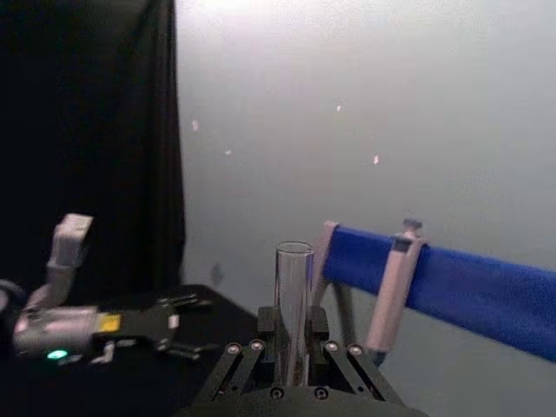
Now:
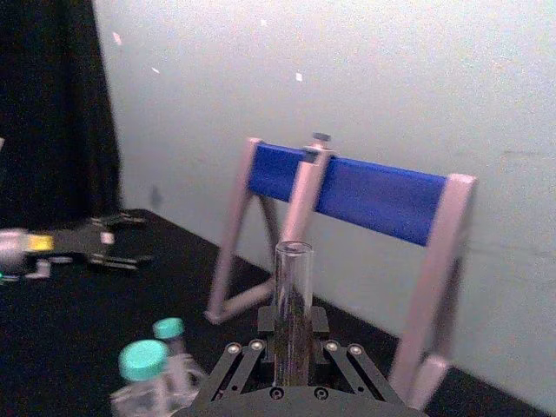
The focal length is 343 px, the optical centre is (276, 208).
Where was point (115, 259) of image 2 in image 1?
[178, 346]
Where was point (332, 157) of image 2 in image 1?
[424, 246]
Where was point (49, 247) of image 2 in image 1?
[117, 328]
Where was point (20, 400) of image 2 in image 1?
out of view
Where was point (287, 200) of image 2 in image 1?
[372, 292]
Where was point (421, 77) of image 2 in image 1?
[522, 157]
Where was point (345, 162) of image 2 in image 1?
[439, 252]
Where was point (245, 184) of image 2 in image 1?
[319, 270]
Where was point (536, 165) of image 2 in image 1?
out of view
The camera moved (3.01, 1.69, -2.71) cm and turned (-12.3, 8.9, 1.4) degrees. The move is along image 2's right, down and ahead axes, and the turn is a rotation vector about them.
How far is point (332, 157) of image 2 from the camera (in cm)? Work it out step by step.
In image 1: (424, 246)
Lens distortion: small
With the camera's turn undone = (424, 246) rotated by (12.3, -8.9, -1.4) degrees = (364, 169)
Shift in x = 364 − 332 = 32 px
Pixels from centre = 364 − 276 = 88 px
Depth = (focal length × move right − pixels from centre × move ahead) ÷ shift = (343 × 3.01 − 88 × (-2.71)) ÷ 32 = (1032.43 − (-238.48)) ÷ 32 = 1270.91 ÷ 32 = 39.7 cm
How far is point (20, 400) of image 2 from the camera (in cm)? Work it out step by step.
In image 1: out of view, so can't triangulate
Depth by eye ≈ 37.4 cm
